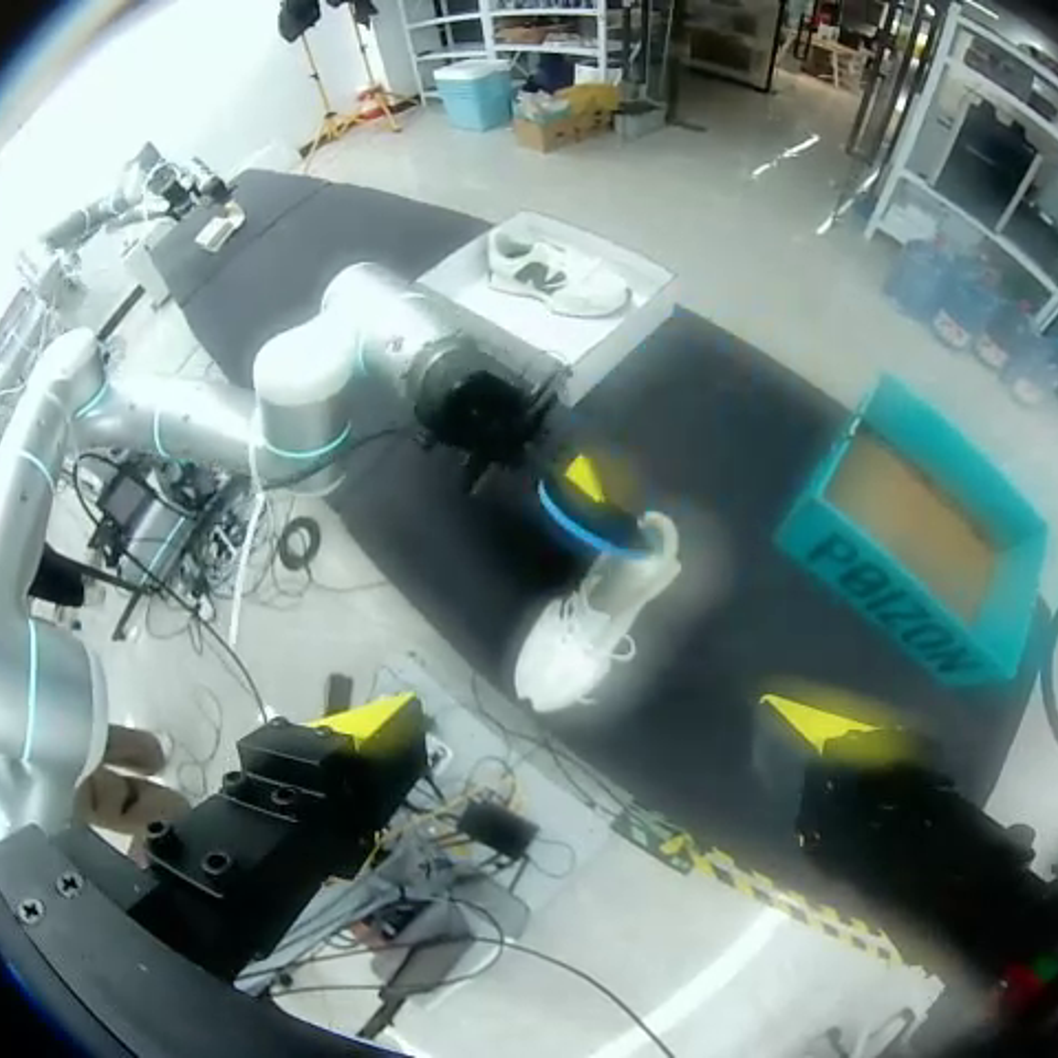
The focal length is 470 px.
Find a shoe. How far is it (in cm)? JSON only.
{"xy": [578, 638], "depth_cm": 52.0}
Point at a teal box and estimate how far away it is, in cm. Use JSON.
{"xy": [966, 651], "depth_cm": 46.3}
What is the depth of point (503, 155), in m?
2.369
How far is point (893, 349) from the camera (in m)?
1.770
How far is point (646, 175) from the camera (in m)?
2.228
